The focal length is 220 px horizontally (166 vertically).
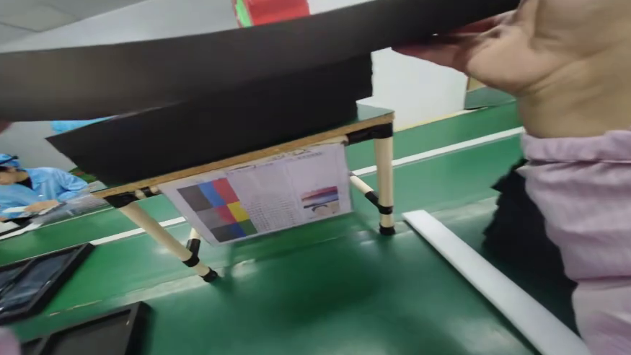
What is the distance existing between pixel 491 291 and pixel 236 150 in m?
0.535

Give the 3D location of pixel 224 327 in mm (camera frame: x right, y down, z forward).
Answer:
(-202, 442, 474)

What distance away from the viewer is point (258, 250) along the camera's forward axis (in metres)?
0.617

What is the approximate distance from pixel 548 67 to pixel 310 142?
24.4cm

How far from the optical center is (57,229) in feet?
3.942

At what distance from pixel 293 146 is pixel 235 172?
109 millimetres

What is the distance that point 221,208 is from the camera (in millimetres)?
390

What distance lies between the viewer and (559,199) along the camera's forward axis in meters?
0.182

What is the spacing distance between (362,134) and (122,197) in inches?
16.39

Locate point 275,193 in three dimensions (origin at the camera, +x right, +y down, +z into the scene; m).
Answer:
(-0.075, 0.038, 0.397)

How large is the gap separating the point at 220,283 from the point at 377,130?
603 millimetres

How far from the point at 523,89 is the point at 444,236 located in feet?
1.563

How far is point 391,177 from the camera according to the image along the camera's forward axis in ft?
1.519

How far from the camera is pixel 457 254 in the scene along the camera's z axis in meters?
0.514

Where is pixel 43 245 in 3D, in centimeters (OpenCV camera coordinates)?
(-192.1, 64.9, 127.4)

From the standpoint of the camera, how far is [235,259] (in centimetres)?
66.8

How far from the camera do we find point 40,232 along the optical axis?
1.185 m

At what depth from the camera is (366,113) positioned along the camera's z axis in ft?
1.318
